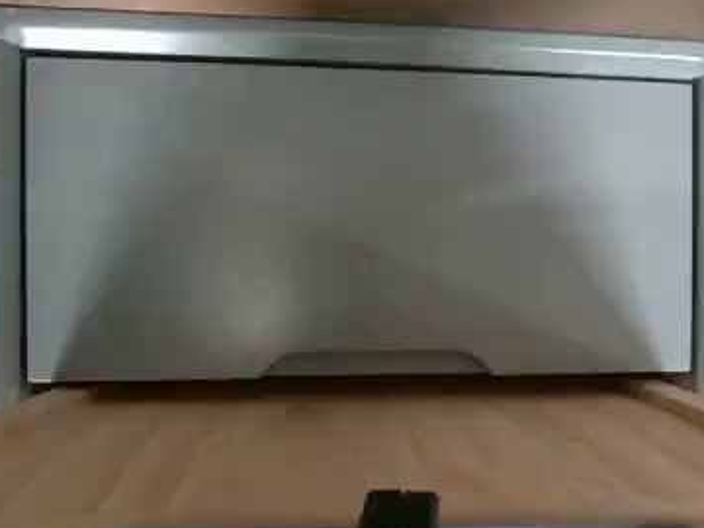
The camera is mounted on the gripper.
Which is the far one, the spot at pixel 474,69 or the spot at pixel 270,462?
=> spot at pixel 474,69
the spot at pixel 484,139 vs the spot at pixel 290,482, which is further away
=> spot at pixel 484,139
Roughly how far is the spot at pixel 484,139 from the spot at pixel 470,337 in the actual scene, in cm? Just the number.
=> 9.4
Taking 85cm as the threshold, is the spot at pixel 470,337 beyond it from the camera?
=> No
